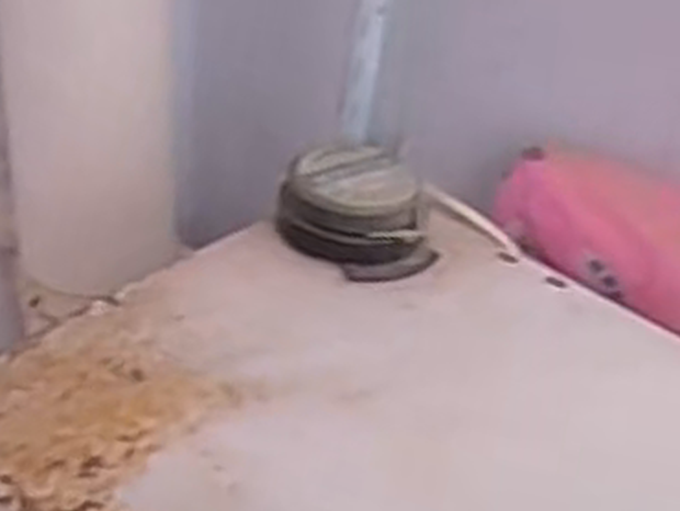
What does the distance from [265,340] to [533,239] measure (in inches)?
10.93

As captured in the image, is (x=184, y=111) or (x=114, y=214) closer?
(x=114, y=214)

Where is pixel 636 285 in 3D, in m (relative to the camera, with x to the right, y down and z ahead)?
(0.185, 0.019, 0.746)

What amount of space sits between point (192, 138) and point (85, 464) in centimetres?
58.3

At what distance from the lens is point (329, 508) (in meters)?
0.46

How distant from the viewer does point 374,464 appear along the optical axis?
477mm

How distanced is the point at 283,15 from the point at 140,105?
0.604ft

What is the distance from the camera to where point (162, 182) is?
0.84 m

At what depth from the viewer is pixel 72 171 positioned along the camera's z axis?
2.640 ft

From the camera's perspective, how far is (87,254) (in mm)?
826

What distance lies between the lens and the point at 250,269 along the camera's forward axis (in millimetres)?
604

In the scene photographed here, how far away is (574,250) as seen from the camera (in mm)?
766

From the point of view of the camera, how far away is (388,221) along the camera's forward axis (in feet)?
1.99

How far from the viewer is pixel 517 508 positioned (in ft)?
1.50

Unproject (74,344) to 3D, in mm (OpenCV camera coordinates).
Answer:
(-116, 39, 534)

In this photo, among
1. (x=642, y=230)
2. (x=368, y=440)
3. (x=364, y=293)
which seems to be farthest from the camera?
(x=642, y=230)

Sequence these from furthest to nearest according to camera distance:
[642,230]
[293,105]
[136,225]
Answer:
[293,105] > [136,225] > [642,230]

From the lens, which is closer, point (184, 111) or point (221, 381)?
point (221, 381)

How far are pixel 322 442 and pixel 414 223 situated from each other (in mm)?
159

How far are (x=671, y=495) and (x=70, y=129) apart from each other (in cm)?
47.7

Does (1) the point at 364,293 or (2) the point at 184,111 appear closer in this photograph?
(1) the point at 364,293

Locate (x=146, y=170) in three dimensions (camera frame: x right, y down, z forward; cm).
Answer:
(-12.9, -5.7, 81.9)

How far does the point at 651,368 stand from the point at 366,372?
13.3 centimetres
